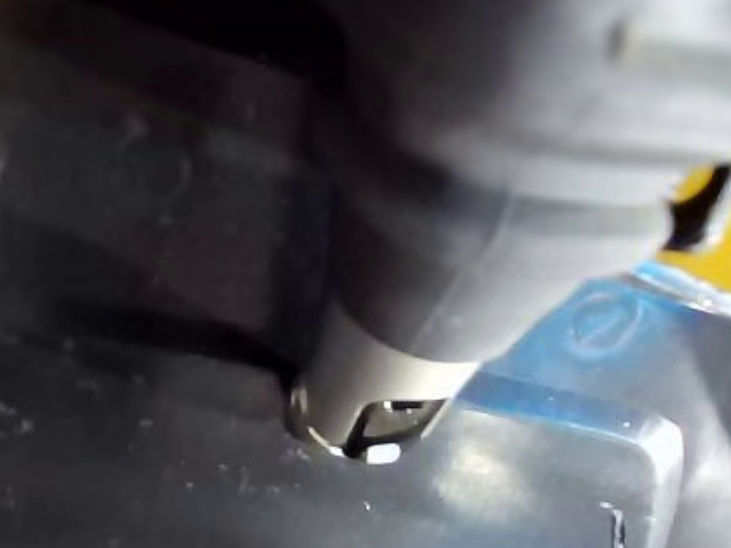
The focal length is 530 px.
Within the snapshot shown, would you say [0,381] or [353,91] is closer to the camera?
[353,91]

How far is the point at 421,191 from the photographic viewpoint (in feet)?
0.215

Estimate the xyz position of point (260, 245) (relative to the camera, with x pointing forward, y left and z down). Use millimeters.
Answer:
(119, 24, -6)

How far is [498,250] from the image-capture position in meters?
0.069

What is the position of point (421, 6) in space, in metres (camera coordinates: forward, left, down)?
(0.052, -0.005, -0.025)

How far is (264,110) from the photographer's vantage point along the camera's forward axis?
0.114m

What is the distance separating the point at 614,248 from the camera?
0.246ft

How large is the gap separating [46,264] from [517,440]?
124 mm

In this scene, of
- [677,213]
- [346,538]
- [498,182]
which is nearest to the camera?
[498,182]

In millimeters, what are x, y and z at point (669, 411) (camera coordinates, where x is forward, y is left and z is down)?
(157, -88, 40)

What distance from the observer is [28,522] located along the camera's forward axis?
0.122 m

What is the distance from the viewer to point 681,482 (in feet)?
0.532

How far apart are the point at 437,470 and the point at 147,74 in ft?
0.382

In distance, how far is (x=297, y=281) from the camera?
121 mm

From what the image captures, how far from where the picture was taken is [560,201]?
65 mm

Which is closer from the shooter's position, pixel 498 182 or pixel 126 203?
pixel 498 182

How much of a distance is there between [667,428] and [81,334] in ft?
0.531

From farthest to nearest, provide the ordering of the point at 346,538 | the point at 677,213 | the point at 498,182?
1. the point at 346,538
2. the point at 677,213
3. the point at 498,182

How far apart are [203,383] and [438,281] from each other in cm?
7.3

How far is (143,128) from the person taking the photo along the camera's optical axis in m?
0.111

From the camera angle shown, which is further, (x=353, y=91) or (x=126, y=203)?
(x=126, y=203)

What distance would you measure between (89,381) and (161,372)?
16mm
